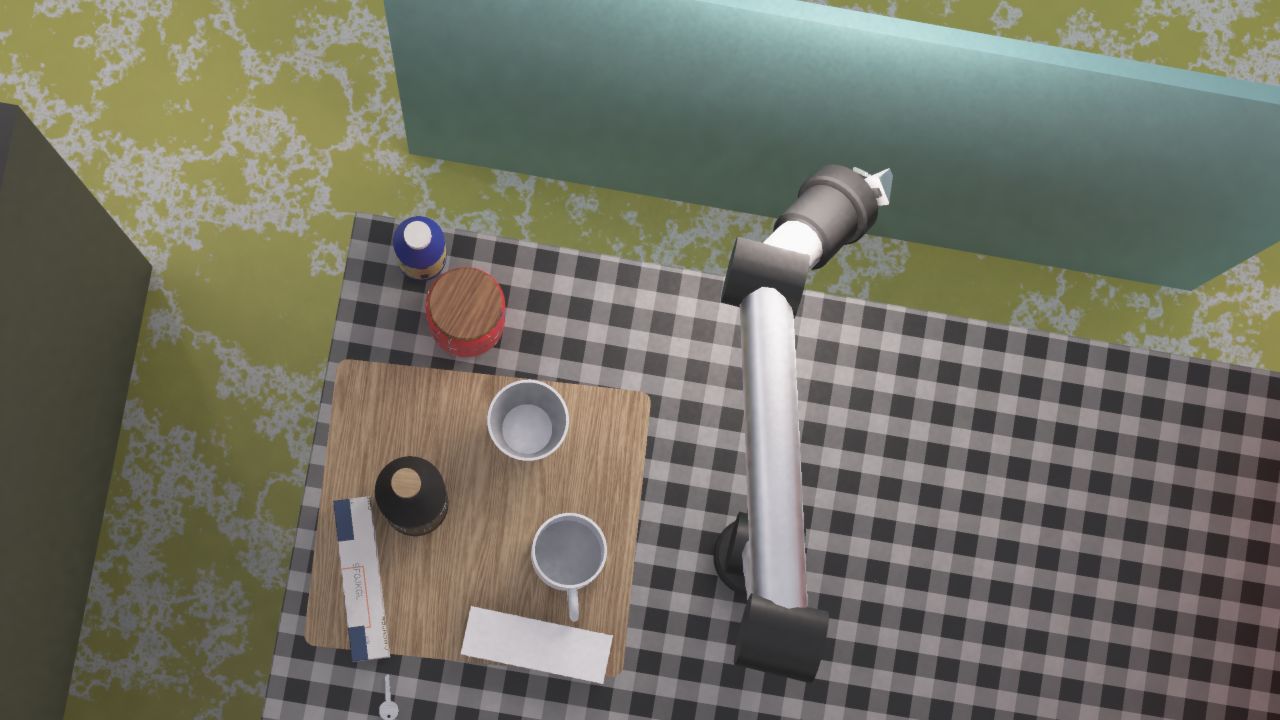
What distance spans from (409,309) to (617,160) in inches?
28.73

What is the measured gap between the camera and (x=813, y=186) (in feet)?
8.314

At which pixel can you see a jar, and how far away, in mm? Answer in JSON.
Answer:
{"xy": [465, 311], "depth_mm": 2720}

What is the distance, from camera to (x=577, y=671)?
108.93 inches

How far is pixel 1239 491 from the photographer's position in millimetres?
2873

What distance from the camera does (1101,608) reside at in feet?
9.334

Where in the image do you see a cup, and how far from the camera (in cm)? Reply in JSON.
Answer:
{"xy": [528, 420], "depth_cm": 283.1}

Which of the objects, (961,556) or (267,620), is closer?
(961,556)

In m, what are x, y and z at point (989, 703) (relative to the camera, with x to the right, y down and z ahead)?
(0.405, 0.398, 2.823)

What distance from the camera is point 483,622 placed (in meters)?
2.768

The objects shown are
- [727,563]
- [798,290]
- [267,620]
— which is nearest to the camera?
[798,290]

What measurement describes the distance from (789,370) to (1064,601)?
62.5 cm

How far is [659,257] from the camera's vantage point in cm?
369.1

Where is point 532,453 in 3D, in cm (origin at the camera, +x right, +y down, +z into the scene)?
(-12.5, 10.8, 282.2)

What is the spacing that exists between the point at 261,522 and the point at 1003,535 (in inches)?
48.92

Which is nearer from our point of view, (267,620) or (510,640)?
(510,640)

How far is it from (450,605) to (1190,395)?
90.7 centimetres

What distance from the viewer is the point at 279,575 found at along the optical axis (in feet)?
11.798

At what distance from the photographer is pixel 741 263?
2427 millimetres
